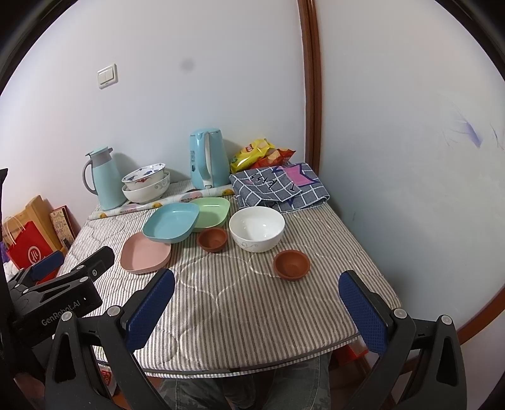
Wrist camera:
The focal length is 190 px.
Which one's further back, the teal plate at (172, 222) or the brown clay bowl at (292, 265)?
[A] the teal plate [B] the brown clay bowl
[A]

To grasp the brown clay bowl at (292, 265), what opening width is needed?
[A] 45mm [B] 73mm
[B]

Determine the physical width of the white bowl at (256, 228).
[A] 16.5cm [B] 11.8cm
[B]

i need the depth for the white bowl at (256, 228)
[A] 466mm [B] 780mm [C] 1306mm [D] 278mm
[A]

